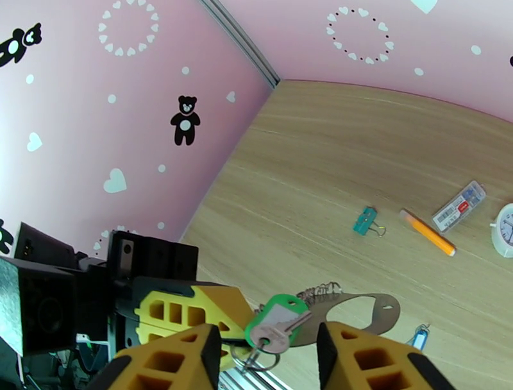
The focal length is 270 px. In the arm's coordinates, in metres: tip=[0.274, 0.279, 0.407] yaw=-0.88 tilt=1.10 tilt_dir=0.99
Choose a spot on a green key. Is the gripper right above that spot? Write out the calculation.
Green key: pixel (282, 309)
Going straight down, the gripper lands at: (384, 334)
Error right in the image ≈ -0.013 m
Error up in the image ≈ 0.016 m
Image right, in the arm's axes = (cos(yaw), sin(yaw)) = (cos(-0.88), sin(-0.88)) = (0.637, -0.771)
Image up, in the arm's axes = (-sin(yaw), cos(yaw)) = (0.771, 0.637)
Move = error right × image right + error up × image up = -0.013 × (0.637, -0.771) + 0.016 × (0.771, 0.637) = (0.004, 0.020) m
Goal = tip + move = (0.274, 0.279) + (0.004, 0.020) = (0.278, 0.299) m
Length of the move = √(0.004² + 0.020²) = 0.02040 m
Lined up (within 0.02 m)? 0.02040 ≥ 0.02, so no
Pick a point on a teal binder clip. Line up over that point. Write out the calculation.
Teal binder clip: pixel (364, 224)
Going straight down, the gripper lands at: (384, 334)
Error right in the image ≈ -0.009 m
Error up in the image ≈ 0.211 m
Image right, in the arm's axes = (cos(yaw), sin(yaw)) = (cos(-0.88), sin(-0.88)) = (0.637, -0.771)
Image up, in the arm's axes = (-sin(yaw), cos(yaw)) = (0.771, 0.637)
Move = error right × image right + error up × image up = -0.009 × (0.637, -0.771) + 0.211 × (0.771, 0.637) = (0.157, 0.141) m
Goal = tip + move = (0.274, 0.279) + (0.157, 0.141) = (0.431, 0.420) m
Length of the move = √(0.157² + 0.141²) = 0.211 m
Lined up before the move (within 0.02 m)? 0.211 ≥ 0.02, so no
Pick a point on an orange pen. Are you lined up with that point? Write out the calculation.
Orange pen: pixel (449, 249)
Going straight down, the gripper lands at: (384, 334)
Error right in the image ≈ 0.140 m
Error up in the image ≈ 0.116 m
Image right, in the arm's axes = (cos(yaw), sin(yaw)) = (cos(-0.88), sin(-0.88)) = (0.637, -0.771)
Image up, in the arm's axes = (-sin(yaw), cos(yaw)) = (0.771, 0.637)
Move = error right × image right + error up × image up = 0.140 × (0.637, -0.771) + 0.116 × (0.771, 0.637) = (0.179, -0.034) m
Goal = tip + move = (0.274, 0.279) + (0.179, -0.034) = (0.453, 0.245) m
Length of the move = √(0.179² + (-0.034)²) = 0.182 m
Lined up (within 0.02 m)? 0.182 ≥ 0.02, so no
